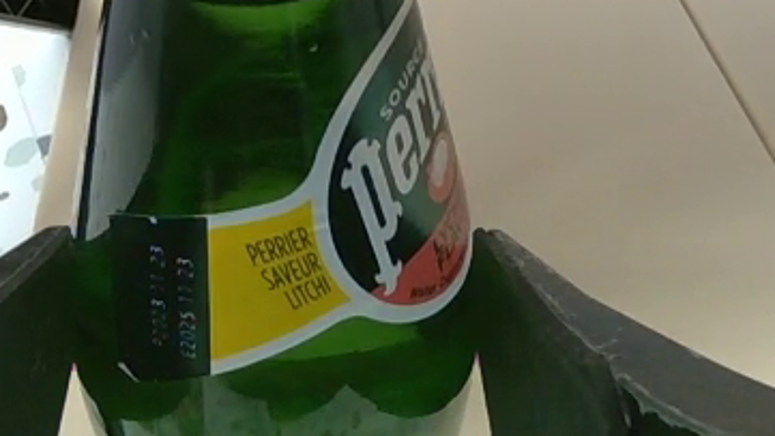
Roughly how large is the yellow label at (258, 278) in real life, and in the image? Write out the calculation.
True size ≈ 1.4 cm
Opposite edges: (211, 295), (323, 257)
Apparent size = √((323 - 211)² + (295 - 257)²) = 118 px
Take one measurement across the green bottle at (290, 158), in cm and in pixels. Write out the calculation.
True size ≈ 4.7 cm
Opposite edges: (86, 158), (454, 158)
Apparent size = 454 - 86 = 368 px
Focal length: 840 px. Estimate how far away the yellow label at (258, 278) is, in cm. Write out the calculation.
Distance = focal length × true size / apparent size = 840 × 1.4 / 118 = 10.0 cm
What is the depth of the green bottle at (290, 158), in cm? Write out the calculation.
Distance = focal length × true size / apparent size = 840 × 4.7 / 368 = 10.7 cm
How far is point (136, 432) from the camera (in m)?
0.117
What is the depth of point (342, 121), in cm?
9.3
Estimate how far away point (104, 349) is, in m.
0.112
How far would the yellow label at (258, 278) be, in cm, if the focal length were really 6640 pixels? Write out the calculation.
Distance = focal length × true size / apparent size = 6640 × 1.4 / 118 = 78.8 cm
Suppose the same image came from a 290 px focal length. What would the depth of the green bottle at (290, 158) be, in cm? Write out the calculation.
Distance = focal length × true size / apparent size = 290 × 4.7 / 368 = 3.7 cm
